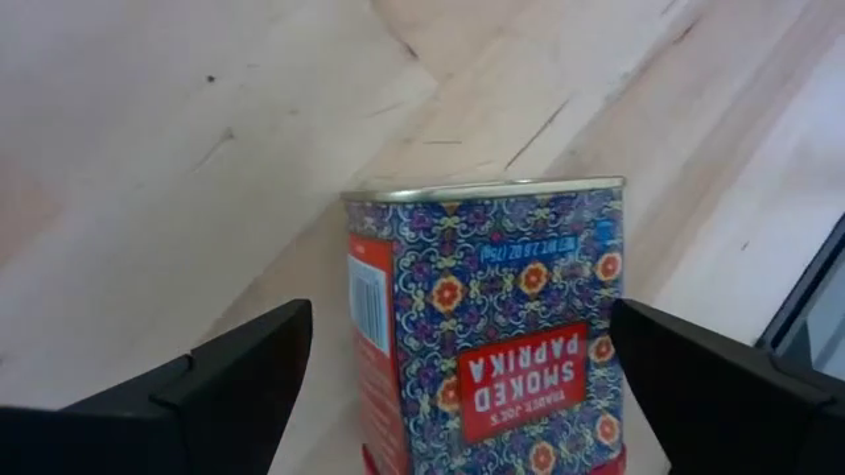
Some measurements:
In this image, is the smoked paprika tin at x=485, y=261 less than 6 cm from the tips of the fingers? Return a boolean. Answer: true
